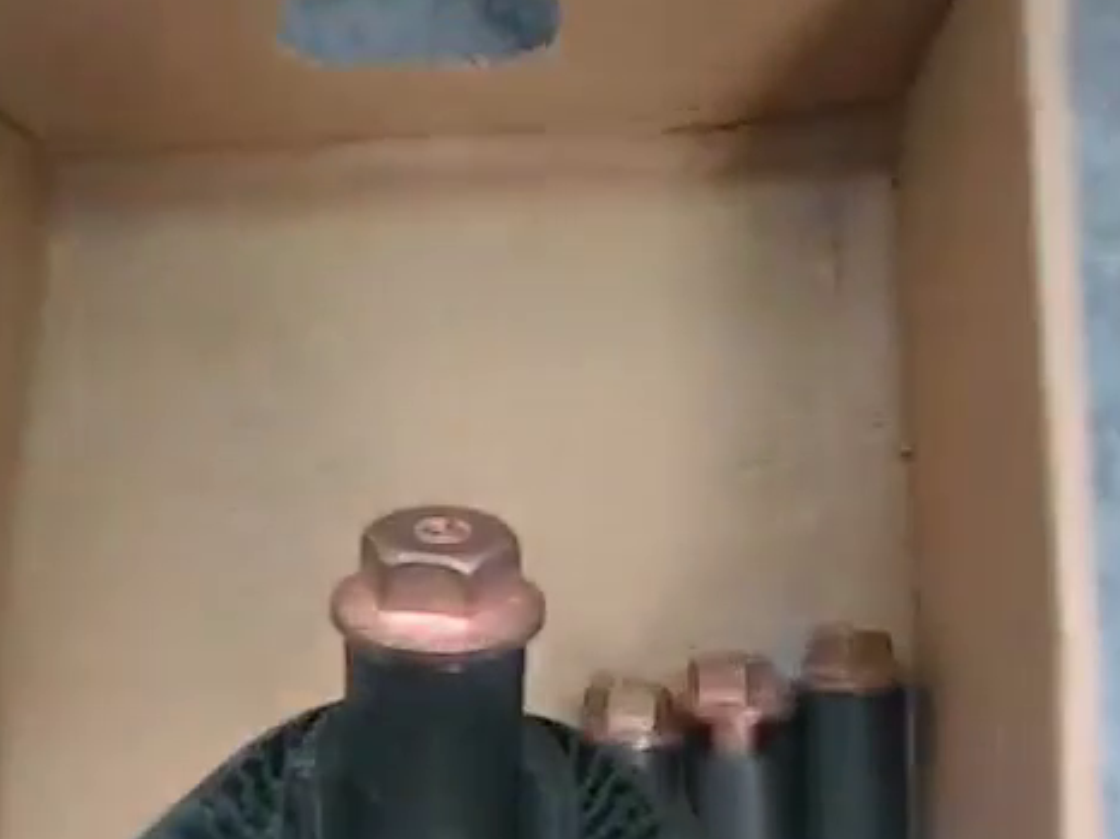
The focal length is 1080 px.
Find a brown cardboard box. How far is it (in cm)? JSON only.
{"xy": [698, 292], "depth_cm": 21.2}
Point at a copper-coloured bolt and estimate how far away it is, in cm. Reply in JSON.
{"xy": [734, 691], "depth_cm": 18.4}
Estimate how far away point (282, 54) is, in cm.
19.6
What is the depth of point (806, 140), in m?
0.211
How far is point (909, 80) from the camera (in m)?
0.197
